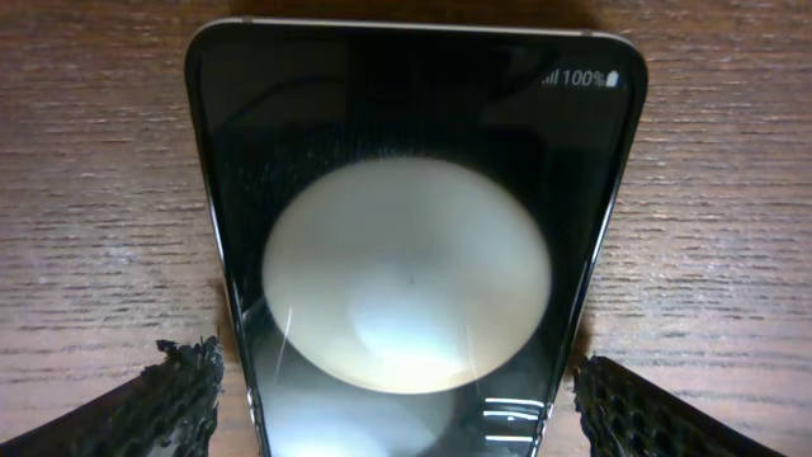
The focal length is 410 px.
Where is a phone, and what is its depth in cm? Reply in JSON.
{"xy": [412, 145], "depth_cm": 6.7}
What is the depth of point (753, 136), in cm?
7.5
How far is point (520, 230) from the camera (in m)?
0.074
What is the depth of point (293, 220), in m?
0.074
